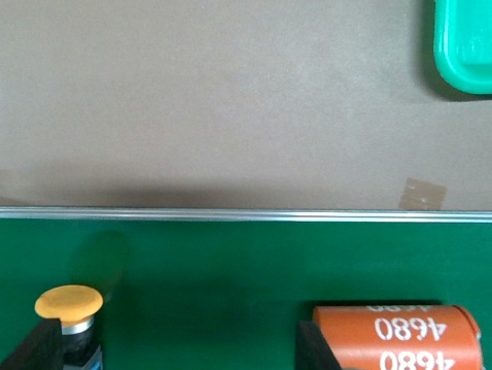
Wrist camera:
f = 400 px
to line up with the gripper, the yellow-capped button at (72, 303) should go in the frame to the right.
The orange cylinder is, relative to the gripper in this image, on the right.
